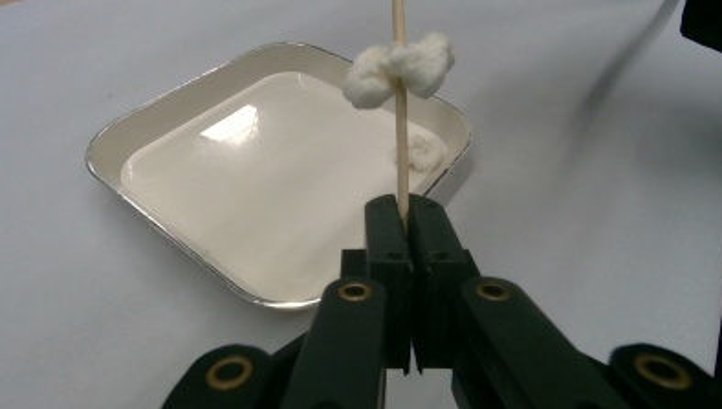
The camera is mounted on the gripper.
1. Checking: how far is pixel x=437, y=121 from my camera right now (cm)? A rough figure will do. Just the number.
23
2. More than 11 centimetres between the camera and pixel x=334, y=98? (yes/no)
yes
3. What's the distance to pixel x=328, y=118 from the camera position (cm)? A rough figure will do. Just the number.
24
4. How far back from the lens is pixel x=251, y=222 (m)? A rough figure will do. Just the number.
0.18
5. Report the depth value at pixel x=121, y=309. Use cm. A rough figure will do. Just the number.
15
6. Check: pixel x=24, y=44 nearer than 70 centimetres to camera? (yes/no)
yes
